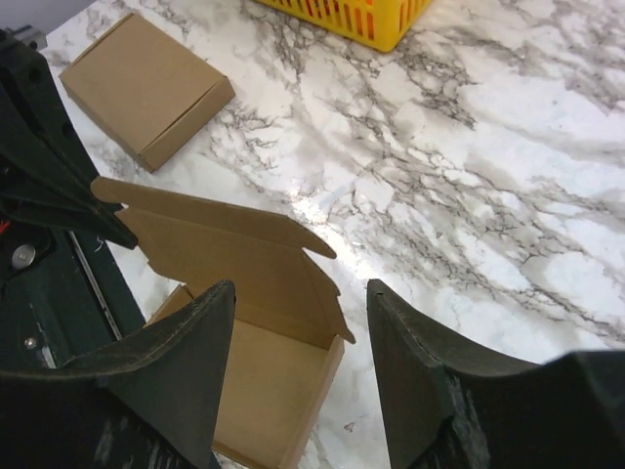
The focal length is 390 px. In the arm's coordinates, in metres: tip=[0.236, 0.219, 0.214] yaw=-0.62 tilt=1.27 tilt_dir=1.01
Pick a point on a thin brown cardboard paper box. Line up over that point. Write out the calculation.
Thin brown cardboard paper box: pixel (198, 241)
Spot straight below the gripper: (330, 321)
Error right in the picture ≈ -0.072 m
Error up in the picture ≈ 0.043 m
Picture right, in the arm's axes = (cos(yaw), sin(yaw)) = (cos(-0.62), sin(-0.62)) = (0.814, -0.581)
Picture up, in the arm's axes = (-sin(yaw), cos(yaw)) = (0.581, 0.814)
Move = error right × picture right + error up × picture up = -0.072 × (0.814, -0.581) + 0.043 × (0.581, 0.814) = (-0.034, 0.077) m
Target = tip + move = (0.236, 0.219) + (-0.034, 0.077) = (0.202, 0.296) m
Length of the move = √((-0.034)² + 0.077²) = 0.084 m
Lined up already (within 0.02 m)? 0.084 ≥ 0.02, so no
